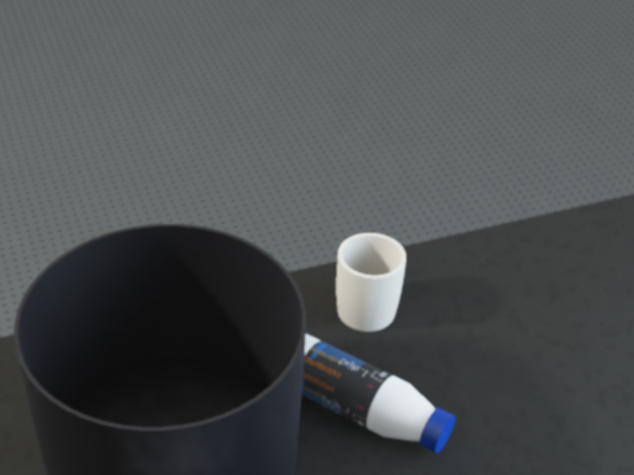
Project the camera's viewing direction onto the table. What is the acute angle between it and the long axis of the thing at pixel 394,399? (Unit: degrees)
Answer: 60
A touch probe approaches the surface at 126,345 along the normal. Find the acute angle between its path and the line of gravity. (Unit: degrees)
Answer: 88
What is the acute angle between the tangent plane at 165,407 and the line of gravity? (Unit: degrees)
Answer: 90
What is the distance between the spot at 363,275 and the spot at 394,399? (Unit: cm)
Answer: 11
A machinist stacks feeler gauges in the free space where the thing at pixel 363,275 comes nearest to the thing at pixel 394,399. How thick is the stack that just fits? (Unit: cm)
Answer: 5
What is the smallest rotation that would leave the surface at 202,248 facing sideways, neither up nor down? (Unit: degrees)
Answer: 1
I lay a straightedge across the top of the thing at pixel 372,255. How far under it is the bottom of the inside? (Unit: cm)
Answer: 6
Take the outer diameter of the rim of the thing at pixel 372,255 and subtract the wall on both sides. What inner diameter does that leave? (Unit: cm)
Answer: 5
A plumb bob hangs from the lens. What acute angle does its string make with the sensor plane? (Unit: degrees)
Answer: 41
